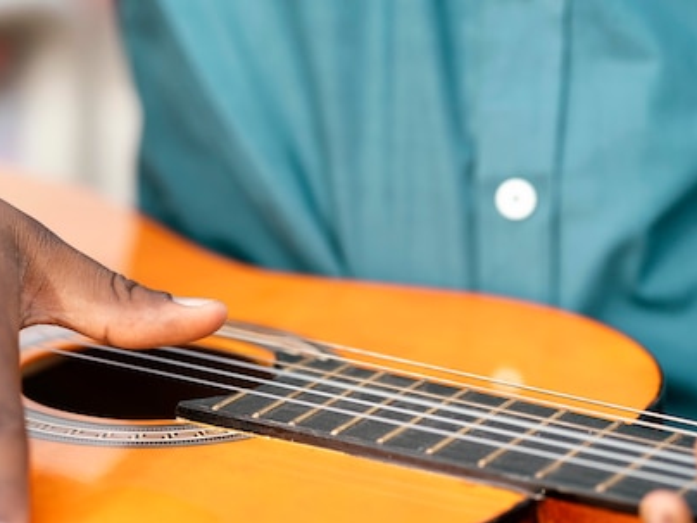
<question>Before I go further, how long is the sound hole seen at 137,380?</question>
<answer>Approximately 8.6 centimetres.</answer>
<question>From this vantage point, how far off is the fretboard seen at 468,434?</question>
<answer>Approximately 63.3 centimetres.</answer>
